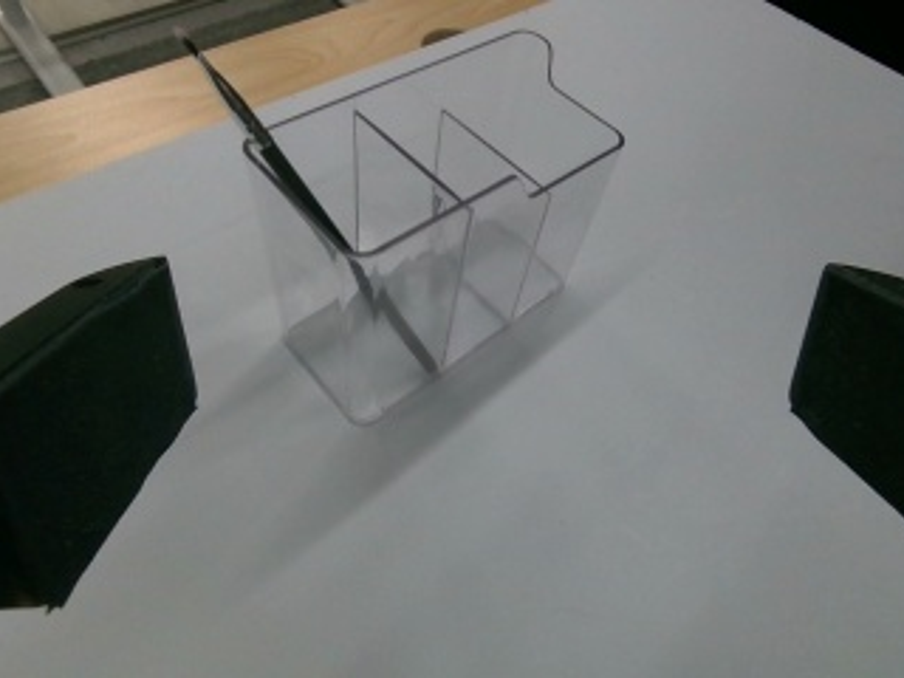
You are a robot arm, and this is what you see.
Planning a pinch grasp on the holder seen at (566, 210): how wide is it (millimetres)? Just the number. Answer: 140
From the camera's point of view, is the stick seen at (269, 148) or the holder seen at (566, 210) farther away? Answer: holder
